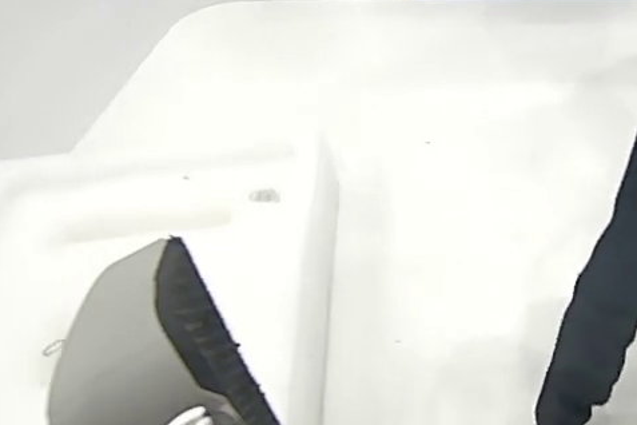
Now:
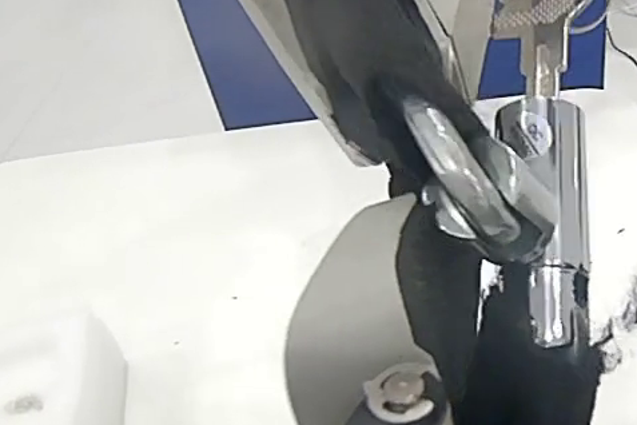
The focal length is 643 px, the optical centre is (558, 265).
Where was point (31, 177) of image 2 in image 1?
[253, 16]
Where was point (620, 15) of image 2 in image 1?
out of view
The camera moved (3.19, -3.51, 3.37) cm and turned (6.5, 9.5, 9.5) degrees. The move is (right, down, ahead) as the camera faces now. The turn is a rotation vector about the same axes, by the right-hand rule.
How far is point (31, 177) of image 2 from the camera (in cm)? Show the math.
Match in image 1: (253, 16)
Lens distortion: too large to triangulate
Depth by eye ~ 51.5 cm
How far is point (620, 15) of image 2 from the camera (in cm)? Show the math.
Match in image 1: out of view, so can't triangulate
Depth by eye ~ 248.2 cm
